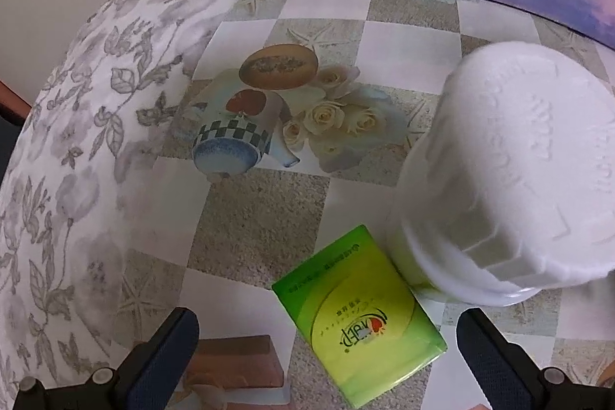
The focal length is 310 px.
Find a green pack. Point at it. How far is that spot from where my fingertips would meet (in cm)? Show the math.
Where the fingertips would meet: at (325, 302), depth ≈ 13.1 cm
Green pack: at (347, 299), depth ≈ 11.6 cm
Forward = object depth - fingertip depth = 11.6 - 13.1 = -1.5 cm
Right of the fingertips ≈ 0.9 cm
Down from the fingertips ≈ -0.5 cm
Distance = √(forward² + right² + down²) = √((-1.5)² + 0.9² + (-0.5)²) = 1.8 cm
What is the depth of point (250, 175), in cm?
16.1
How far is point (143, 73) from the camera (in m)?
0.202
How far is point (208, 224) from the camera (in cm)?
15.8
